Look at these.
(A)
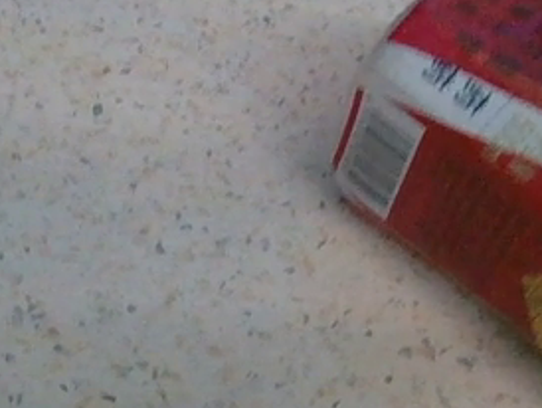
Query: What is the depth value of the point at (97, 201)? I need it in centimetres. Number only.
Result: 21.6
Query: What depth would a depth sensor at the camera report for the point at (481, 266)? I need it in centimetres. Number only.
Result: 19.4
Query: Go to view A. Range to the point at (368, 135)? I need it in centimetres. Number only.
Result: 19.9
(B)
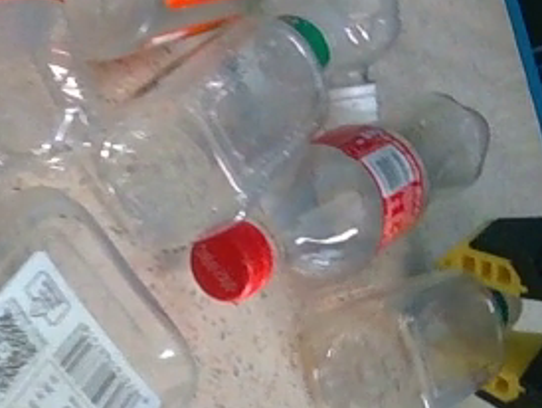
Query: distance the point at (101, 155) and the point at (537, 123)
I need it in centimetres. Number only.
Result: 54.9
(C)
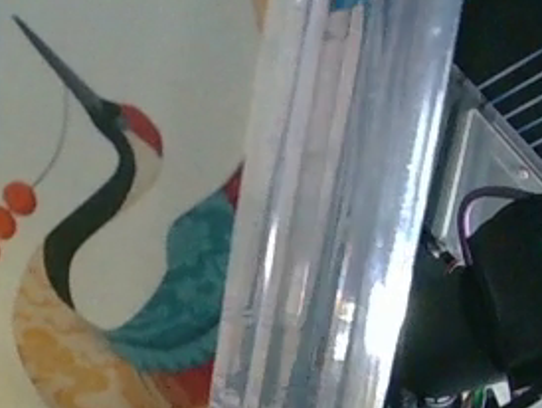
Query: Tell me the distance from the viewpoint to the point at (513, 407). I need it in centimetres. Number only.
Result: 43.8
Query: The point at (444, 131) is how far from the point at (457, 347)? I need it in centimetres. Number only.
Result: 26.2
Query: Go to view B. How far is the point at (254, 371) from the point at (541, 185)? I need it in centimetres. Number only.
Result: 43.6
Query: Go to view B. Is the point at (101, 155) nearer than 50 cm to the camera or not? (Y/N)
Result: Y
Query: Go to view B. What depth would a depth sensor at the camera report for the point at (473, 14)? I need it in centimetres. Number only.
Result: 69.0
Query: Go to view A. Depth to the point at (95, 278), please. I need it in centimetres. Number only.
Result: 19.9
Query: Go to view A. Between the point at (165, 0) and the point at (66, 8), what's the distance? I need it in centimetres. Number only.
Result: 3.7
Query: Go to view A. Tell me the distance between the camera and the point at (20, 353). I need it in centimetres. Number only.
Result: 18.1
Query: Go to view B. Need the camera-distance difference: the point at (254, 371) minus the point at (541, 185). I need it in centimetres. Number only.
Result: -35.6
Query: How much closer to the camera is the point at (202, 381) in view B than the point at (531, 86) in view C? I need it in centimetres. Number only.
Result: 35.9
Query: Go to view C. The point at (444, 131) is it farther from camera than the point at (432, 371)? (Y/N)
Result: Y
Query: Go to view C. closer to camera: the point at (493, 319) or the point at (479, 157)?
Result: point at (493, 319)
